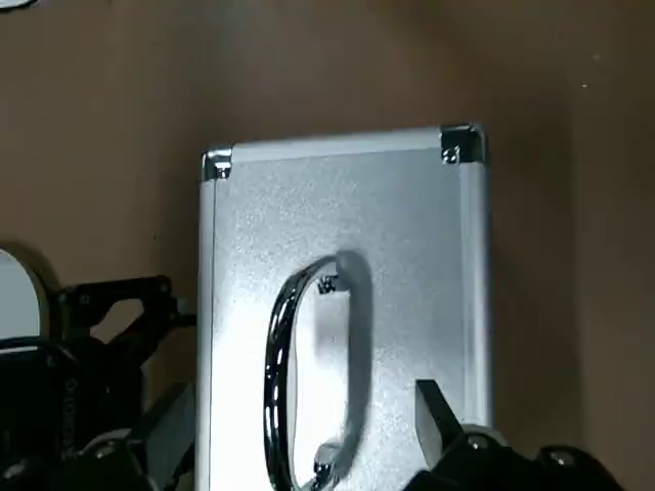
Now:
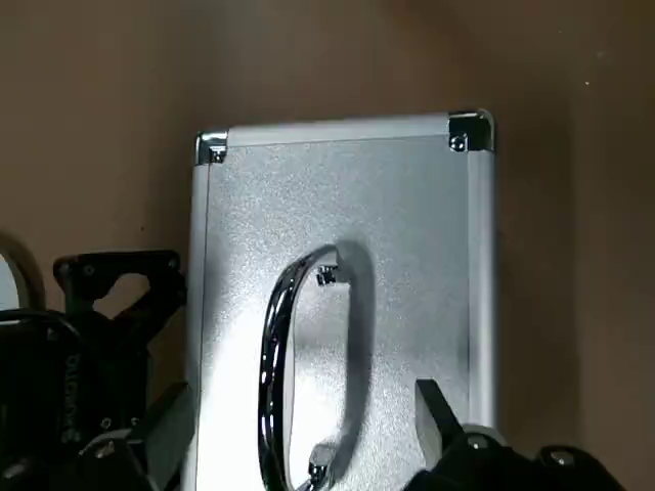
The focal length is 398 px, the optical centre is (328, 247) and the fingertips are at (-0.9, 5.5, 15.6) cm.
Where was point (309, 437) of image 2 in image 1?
[313, 438]
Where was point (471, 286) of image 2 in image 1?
[465, 293]
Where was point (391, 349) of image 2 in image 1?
[390, 353]
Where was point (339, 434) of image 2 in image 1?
[342, 434]
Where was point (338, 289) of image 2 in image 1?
[338, 298]
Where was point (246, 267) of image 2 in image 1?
[251, 277]
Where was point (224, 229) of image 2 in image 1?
[231, 242]
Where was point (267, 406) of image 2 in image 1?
[271, 410]
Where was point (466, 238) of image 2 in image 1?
[459, 247]
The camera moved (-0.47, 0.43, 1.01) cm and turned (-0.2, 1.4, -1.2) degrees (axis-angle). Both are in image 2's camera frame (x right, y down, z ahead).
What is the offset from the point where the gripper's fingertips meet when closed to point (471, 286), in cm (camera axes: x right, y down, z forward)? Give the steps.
In image 1: (465, 293)
Lens distortion: small
With the camera's turn undone = (465, 293) rotated by (0.2, -1.4, 1.2) degrees = (453, 294)
Parallax in x = 453 - 471 = -18 px
Pixels from centre = 453 - 328 = 125 px
Depth = (focal length · move right - pixels from centre · move ahead) / parallax = (398 · (-0.47) - 125 · 1.01) / (-18) = (-187.06 - 126.25) / (-18) = -313.31 / (-18) = 17.4 cm
Right of the camera = (x - centre x) · depth / focal length = (471 - 328) · 17.4 / 398 = 6.3 cm
Down from the camera = (y - centre y) · depth / focal length = (286 - 247) · 17.4 / 398 = 1.7 cm
Offset = (right, down, depth) - fingertips = (6.3, 1.7, 17.4) - (-0.9, 5.5, 15.6) = (7.2, -3.8, 1.8) cm
Between the fingers? no
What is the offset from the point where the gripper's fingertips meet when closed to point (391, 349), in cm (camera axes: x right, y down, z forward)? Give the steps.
In image 1: (390, 353)
Lens distortion: small
With the camera's turn undone = (390, 353) rotated by (0.2, -1.4, 1.2) degrees = (378, 352)
Parallax in x = 378 - 391 = -13 px
Pixels from centre = 378 - 328 = 50 px
Depth = (focal length · move right - pixels from centre · move ahead) / parallax = (398 · (-0.47) - 50 · 1.01) / (-13) = (-187.06 - 50.5) / (-13) = -237.56 / (-13) = 18.3 cm
Right of the camera = (x - centre x) · depth / focal length = (391 - 328) · 18.3 / 398 = 2.9 cm
Down from the camera = (y - centre y) · depth / focal length = (349 - 247) · 18.3 / 398 = 4.7 cm
Offset = (right, down, depth) - fingertips = (2.9, 4.7, 18.3) - (-0.9, 5.5, 15.6) = (3.8, -0.8, 2.7) cm
Between the fingers? no
